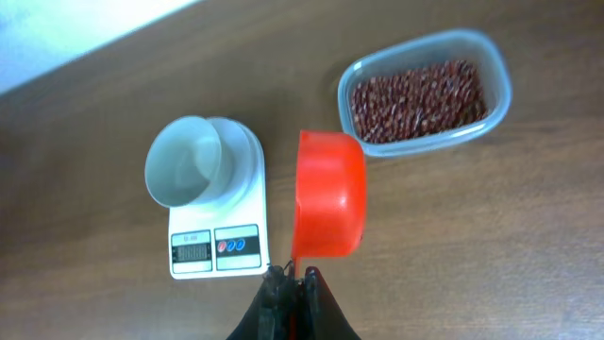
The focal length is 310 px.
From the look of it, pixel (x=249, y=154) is forty-one centimetres from the camera.
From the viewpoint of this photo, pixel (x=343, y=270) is thirty-six centimetres away.
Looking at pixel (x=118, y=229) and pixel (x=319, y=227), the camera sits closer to pixel (x=319, y=227).
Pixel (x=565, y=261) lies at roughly twenty-nine centimetres from the camera.
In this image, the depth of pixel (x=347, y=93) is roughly thirty-five centimetres.
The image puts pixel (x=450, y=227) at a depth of thirty-three centimetres.
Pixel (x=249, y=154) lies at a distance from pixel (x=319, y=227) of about thirty-three centimetres.
